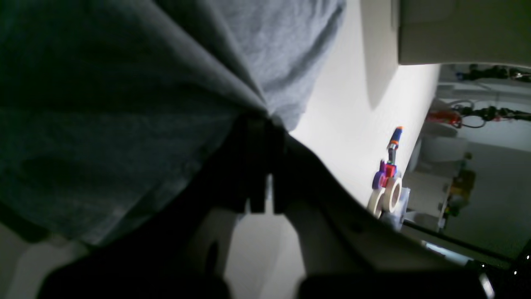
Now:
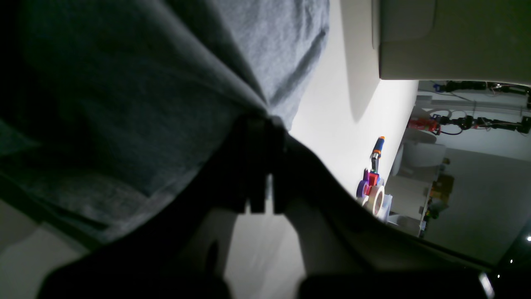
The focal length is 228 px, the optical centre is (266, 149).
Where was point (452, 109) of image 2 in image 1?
[475, 100]
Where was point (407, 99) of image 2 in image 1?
[427, 85]
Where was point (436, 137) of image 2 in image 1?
[457, 130]
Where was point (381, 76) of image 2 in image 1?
[400, 60]
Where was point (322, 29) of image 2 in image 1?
[340, 4]
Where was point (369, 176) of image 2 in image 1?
[385, 168]
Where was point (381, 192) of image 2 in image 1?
[399, 184]
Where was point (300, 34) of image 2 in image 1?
[315, 11]
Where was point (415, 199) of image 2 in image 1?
[434, 194]
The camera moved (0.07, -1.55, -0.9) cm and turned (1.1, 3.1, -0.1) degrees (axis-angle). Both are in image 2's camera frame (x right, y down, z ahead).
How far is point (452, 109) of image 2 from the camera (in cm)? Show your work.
Match in image 1: (475, 100)
Lens distortion: small
Corrected for the turn = (475, 100) rotated by (-1.1, -3.1, 0.1) degrees = (453, 107)
Parallax in y = 107 - 109 = -2 px, too small to triangulate
Estimated depth ≈ 135.0 cm
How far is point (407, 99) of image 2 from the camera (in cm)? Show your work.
Match in image 1: (427, 85)
Lens distortion: small
Corrected for the turn = (427, 85) rotated by (-1.1, -3.1, 0.1) degrees = (409, 92)
Parallax in y = 92 - 99 = -7 px, too small to triangulate
Estimated depth ≈ 114.6 cm
